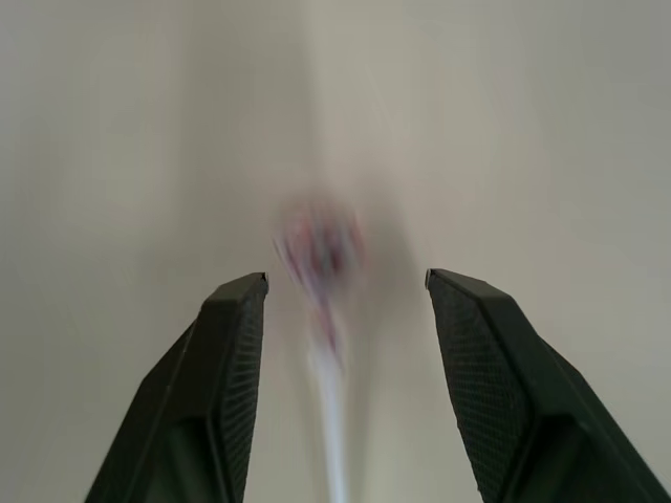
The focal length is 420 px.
(1) Please tell me the depth of the blurred candy near (320, 245) as seen from the camera. Use centimeters.
Solution: 13.0
(2) For this image, is the camera closer to the point at (444, 310) or not, when compared with the point at (492, 365)?
Solution: no
(3) Where along the depth axis is the point at (390, 252), counting from the camera, in centimeters?
Solution: 12.9
(4) From where this photo was taken, how far away is the point at (372, 407), in centimeters?
Solution: 11.5
(5) farther from camera: the point at (511, 300) or the point at (353, 451)?
Solution: point at (353, 451)
